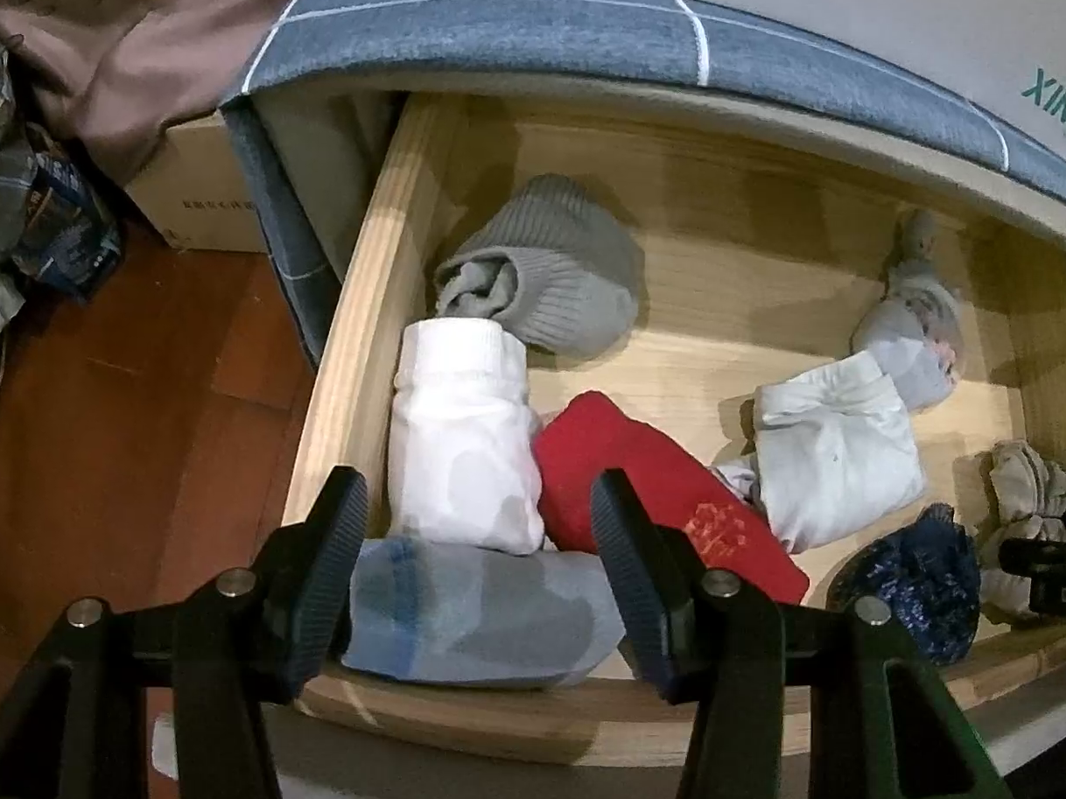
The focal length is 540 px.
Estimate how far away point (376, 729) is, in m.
0.12
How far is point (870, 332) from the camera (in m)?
0.22
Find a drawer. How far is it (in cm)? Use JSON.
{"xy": [765, 248], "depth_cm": 26.5}
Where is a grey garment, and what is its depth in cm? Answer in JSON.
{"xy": [551, 269], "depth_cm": 20.7}
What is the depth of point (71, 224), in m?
0.56
